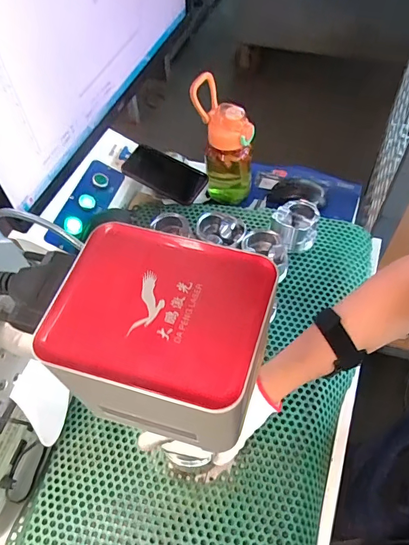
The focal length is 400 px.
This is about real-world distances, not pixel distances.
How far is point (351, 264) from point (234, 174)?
0.302 m

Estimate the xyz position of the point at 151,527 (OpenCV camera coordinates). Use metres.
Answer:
(-0.070, 0.331, 0.460)

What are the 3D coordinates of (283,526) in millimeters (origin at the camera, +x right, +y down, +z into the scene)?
(102, 325, 448)

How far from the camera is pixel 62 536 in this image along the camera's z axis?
458 mm

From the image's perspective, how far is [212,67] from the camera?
252.0cm

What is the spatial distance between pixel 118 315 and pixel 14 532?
17.89 inches

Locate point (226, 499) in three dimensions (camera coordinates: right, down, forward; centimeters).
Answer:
(2.9, 30.1, 47.5)

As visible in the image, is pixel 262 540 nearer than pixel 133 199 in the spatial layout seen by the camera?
Yes

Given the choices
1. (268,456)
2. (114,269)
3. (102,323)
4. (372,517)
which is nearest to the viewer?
(102,323)

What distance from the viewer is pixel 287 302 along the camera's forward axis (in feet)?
2.183

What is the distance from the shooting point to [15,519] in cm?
49.2

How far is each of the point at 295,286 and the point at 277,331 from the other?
0.311 ft

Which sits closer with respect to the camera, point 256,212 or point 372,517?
point 372,517

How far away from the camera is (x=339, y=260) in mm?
725

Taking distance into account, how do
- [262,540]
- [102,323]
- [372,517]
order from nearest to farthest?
[102,323], [262,540], [372,517]

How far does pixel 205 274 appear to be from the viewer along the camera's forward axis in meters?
0.237

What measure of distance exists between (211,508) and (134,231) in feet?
1.309

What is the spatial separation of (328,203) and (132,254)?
657 mm

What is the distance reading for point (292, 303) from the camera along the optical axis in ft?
2.176

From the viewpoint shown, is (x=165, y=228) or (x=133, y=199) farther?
(x=133, y=199)

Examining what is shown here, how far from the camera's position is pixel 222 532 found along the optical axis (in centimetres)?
44.9

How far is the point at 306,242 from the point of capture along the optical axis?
71.2cm

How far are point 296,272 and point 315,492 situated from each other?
0.364m
